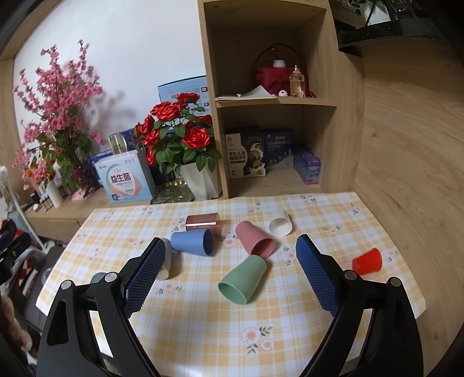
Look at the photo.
Q1. i need the depth for the red cup seen at (369, 262)
Answer in cm.
A1. 31.0

Q2. For my depth test, please say which of the pink cup seen at (257, 241) and the green cup seen at (239, 284) is the farther object.
A2. pink cup

Q3. Find the distance between the pink cup seen at (257, 241) and the red cup seen at (369, 262). Answer in cm.
A3. 29.7

